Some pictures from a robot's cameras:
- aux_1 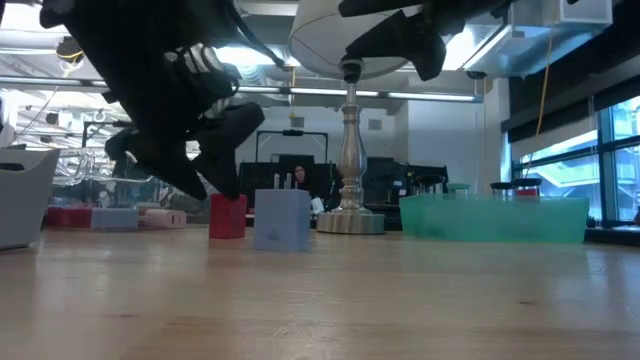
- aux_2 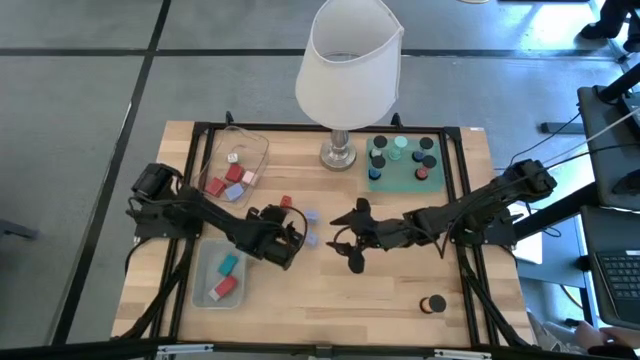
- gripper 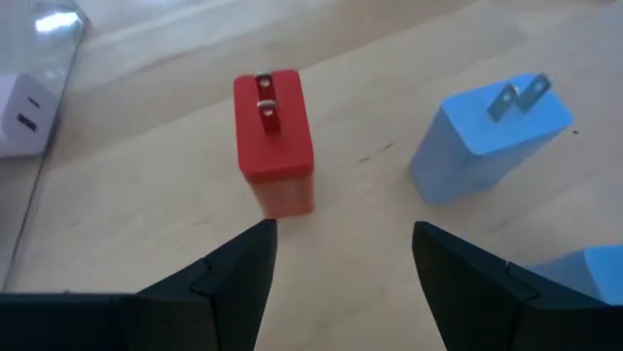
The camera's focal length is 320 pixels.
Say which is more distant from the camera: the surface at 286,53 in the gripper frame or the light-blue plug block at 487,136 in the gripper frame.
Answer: The surface at 286,53 in the gripper frame
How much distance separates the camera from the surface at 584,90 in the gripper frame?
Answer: Approximately 19.7 cm
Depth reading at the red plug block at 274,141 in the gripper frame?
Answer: Approximately 11.8 cm
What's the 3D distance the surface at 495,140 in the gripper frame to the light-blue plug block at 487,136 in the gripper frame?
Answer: Approximately 0.3 cm
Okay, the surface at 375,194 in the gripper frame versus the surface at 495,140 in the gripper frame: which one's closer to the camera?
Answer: The surface at 495,140 in the gripper frame
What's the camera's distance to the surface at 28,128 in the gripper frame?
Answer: Approximately 16.7 cm
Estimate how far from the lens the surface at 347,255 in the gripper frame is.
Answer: Approximately 15.4 cm
